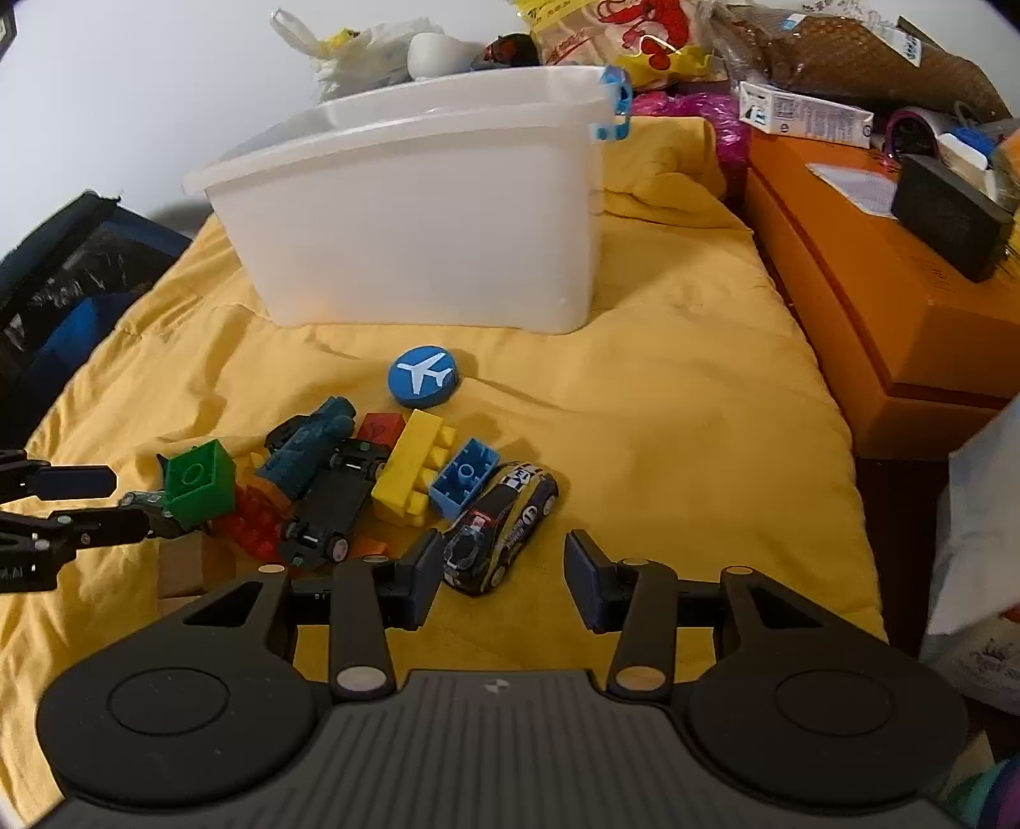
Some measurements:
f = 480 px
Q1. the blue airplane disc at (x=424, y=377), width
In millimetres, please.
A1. 40 mm

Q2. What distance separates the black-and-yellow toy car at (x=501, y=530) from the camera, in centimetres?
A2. 18.3 cm

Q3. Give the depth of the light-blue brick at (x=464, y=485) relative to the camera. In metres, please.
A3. 0.198 m

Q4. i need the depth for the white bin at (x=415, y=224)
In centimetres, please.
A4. 23.5 cm

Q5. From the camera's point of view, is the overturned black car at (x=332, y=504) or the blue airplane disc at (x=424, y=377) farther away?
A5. the blue airplane disc

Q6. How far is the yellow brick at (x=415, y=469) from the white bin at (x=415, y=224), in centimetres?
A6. 13.3 cm

